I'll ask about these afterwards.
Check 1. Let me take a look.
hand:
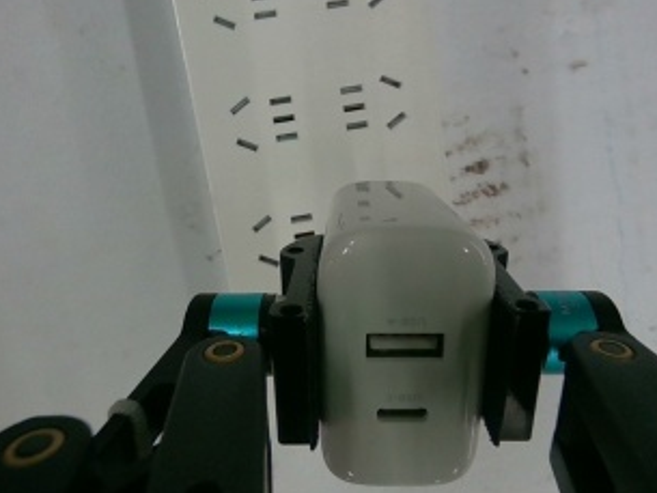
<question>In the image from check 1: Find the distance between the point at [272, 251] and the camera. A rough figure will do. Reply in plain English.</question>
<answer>Maybe 17 centimeters.</answer>
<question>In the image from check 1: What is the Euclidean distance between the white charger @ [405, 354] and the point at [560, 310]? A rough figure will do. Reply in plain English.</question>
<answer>Estimated: 3 centimeters.</answer>
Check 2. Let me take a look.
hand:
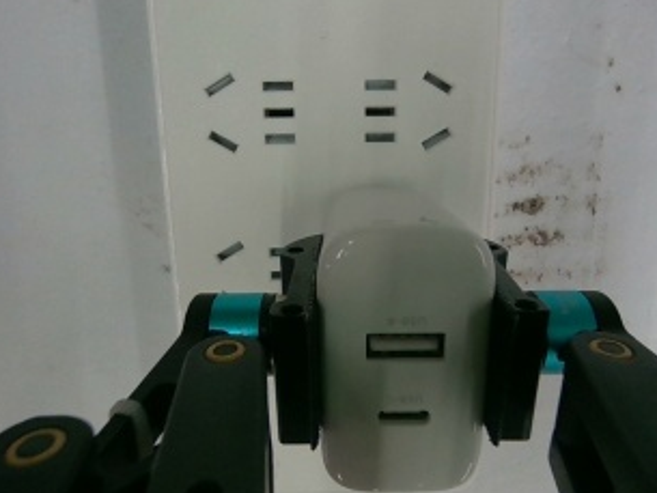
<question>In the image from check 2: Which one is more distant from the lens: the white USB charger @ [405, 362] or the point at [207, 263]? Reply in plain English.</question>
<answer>The farther one is the point at [207, 263].</answer>
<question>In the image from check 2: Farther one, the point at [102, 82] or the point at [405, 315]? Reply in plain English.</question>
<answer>The point at [102, 82], I'd say.</answer>
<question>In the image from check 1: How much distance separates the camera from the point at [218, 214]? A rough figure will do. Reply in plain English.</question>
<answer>Approximately 17 centimeters.</answer>
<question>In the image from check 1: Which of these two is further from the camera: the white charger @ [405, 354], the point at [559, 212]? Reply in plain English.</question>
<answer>The point at [559, 212] is further away.</answer>
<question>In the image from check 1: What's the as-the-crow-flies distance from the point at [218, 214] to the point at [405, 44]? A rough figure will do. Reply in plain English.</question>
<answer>Approximately 9 centimeters.</answer>
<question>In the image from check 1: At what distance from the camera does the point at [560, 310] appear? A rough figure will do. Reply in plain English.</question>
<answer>Approximately 8 centimeters.</answer>
